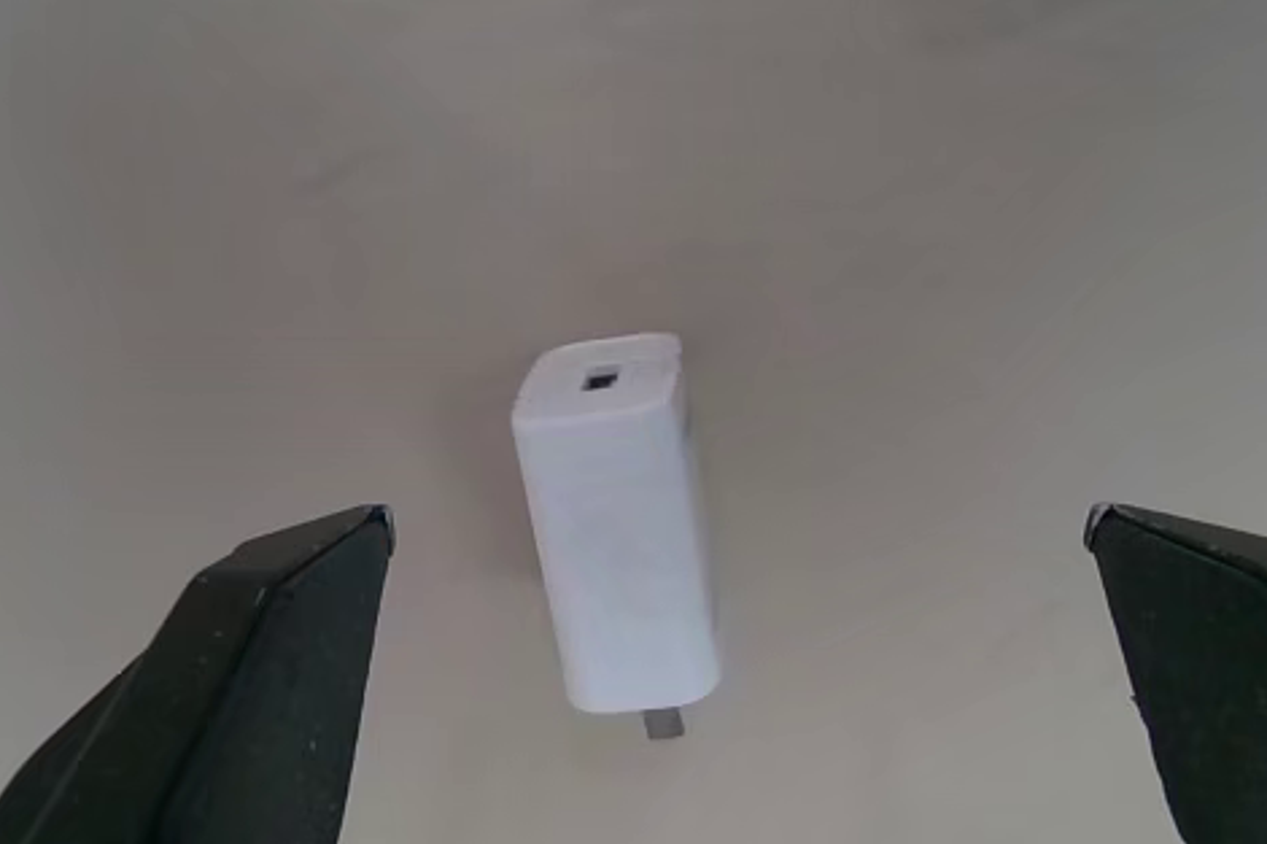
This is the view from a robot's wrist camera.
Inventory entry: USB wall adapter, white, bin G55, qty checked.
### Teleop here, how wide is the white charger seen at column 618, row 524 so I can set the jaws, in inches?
0.9 in

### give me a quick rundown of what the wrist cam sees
A white plastic block that looks like a charger lies on a plain greyish surface, with a small dark port on one end and a metal prong sticking out of the other. Two dark gripper fingers come in from the lower left and right edges. Nothing else is on the surface.

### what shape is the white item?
Rectangular block with rounded edges

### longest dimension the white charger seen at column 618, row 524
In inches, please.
2.3 in

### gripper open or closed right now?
The gripper is open, with its fingers well apart.

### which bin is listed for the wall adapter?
Bin G55

